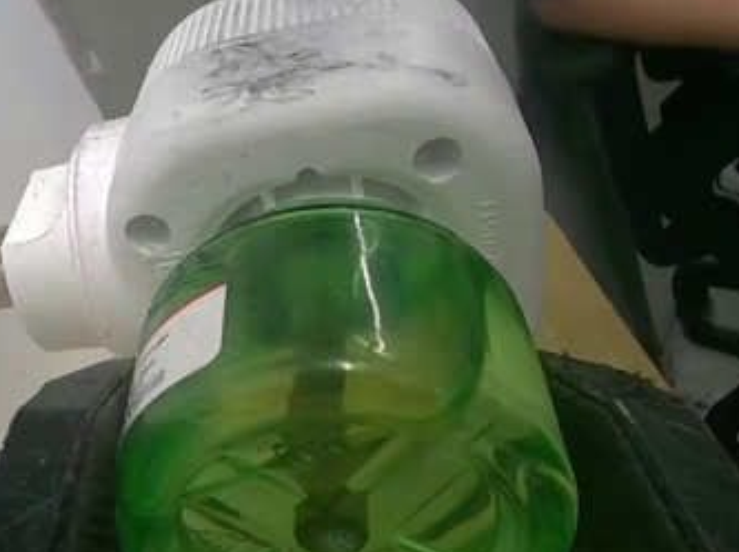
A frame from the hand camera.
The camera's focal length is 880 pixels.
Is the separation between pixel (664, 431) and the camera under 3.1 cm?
No.
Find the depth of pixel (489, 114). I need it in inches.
3.5 in.
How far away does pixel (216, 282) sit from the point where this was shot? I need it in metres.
0.081 m.
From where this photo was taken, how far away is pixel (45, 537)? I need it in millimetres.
61 mm.
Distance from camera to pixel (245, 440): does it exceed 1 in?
Yes.
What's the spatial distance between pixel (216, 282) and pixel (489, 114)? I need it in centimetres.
3.2 cm.
